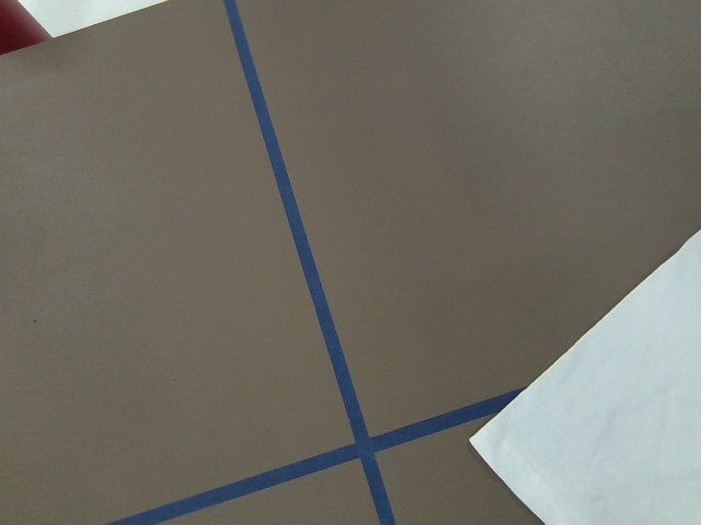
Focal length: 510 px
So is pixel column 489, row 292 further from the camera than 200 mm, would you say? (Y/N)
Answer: Y
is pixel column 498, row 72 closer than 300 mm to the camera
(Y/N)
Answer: N
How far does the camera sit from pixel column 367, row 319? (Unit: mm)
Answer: 366 mm
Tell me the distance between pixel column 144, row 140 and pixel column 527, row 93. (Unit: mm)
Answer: 307 mm
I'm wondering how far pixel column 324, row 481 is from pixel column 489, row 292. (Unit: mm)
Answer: 174 mm
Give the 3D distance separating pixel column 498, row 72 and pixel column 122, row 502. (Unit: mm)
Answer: 422 mm
